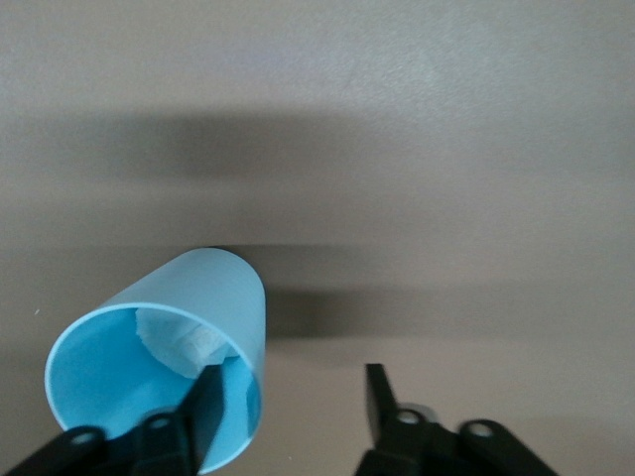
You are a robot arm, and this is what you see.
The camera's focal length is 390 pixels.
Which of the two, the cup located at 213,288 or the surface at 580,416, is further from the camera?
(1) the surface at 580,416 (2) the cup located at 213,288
1
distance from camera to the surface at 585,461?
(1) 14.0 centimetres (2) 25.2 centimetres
2
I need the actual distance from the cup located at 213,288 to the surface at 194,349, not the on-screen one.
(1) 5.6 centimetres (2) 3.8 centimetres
1
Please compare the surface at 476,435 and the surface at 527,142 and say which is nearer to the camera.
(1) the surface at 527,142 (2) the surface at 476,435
2
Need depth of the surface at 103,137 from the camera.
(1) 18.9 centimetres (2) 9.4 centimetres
1
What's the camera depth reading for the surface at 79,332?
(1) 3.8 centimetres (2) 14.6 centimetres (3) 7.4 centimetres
2
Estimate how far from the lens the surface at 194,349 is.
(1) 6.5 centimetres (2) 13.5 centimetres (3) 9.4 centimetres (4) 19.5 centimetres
4
